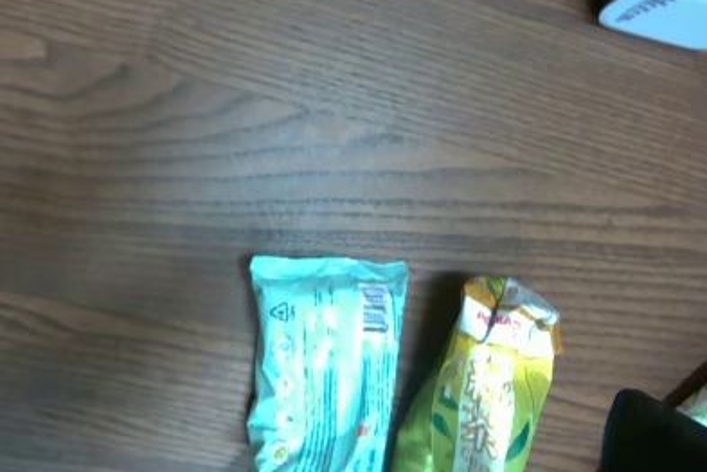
[request] Relative to the gripper, is the barcode at 378,296 on the left?
[reply] No
[request] In which direction and by how much should the end effector translate sideways to align with the packet at 330,299? Reply in plain English.
[reply] About 19 millimeters to the right, I think.
[request] What's the remaining forward stroke to the packet at 330,299? Reply in plain English.
[reply] Around 170 millimeters forward.
[request] What's the approach-axis offset to the barcode at 378,296 from the fingertips? Reply in plain English.
[reply] About 177 millimeters.
